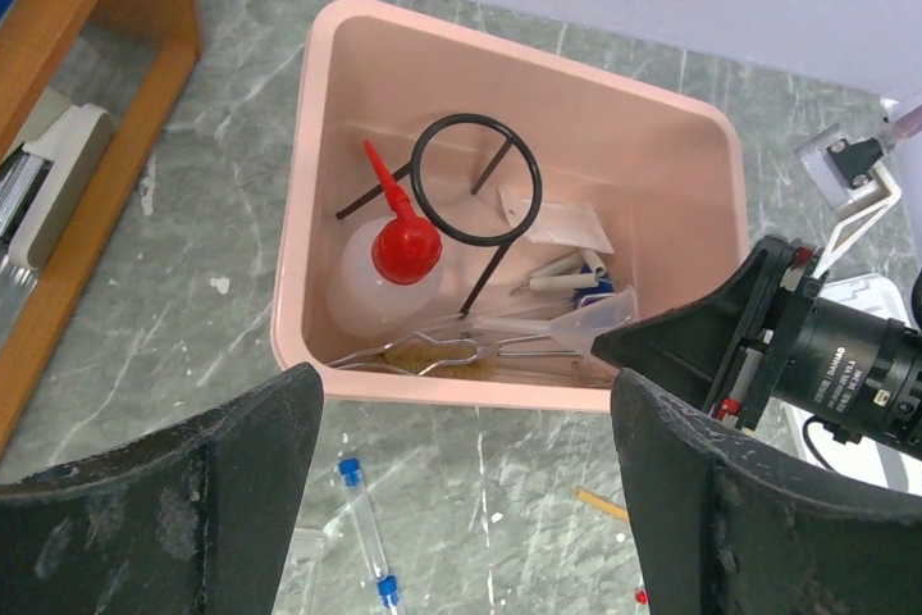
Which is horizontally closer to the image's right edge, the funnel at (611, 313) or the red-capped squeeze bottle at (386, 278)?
The funnel
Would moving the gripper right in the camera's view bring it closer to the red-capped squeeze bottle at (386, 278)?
No
